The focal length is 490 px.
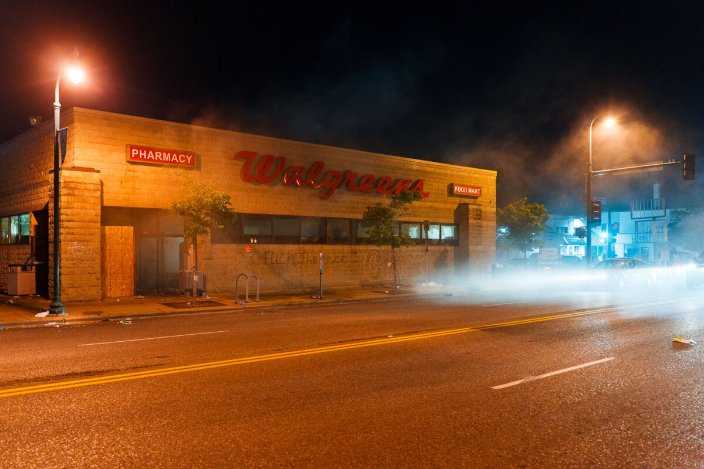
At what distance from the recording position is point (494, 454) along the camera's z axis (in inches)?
169

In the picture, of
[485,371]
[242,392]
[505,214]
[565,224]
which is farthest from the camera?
[565,224]

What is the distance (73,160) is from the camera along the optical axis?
1700cm

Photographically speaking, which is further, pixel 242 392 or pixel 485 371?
pixel 485 371

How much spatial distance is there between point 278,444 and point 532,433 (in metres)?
2.48

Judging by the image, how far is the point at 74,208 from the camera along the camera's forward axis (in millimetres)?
16625

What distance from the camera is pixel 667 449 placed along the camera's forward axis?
446 centimetres

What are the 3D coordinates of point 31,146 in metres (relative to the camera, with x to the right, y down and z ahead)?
(-12.80, -3.50, 19.50)

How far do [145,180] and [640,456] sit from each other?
1800cm

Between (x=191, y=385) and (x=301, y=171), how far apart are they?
16324 millimetres

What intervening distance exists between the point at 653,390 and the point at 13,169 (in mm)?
24014

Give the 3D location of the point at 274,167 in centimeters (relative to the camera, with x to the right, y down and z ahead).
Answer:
(-345, -295, 2166)

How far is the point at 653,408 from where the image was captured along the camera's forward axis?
5.60 meters

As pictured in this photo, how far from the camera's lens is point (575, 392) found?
6.20 meters

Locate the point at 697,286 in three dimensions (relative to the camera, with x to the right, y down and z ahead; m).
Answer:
(15.40, 2.34, 21.73)

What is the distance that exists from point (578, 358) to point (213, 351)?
626cm

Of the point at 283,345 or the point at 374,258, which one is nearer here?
the point at 283,345

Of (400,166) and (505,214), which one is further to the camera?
(505,214)

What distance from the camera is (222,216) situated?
17.3 meters

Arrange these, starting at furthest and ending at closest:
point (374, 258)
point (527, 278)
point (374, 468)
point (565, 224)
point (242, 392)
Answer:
point (565, 224) > point (527, 278) > point (374, 258) > point (242, 392) > point (374, 468)

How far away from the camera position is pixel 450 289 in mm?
23250

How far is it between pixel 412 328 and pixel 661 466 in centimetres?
740

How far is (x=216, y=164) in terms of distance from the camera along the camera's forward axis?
66.0 feet
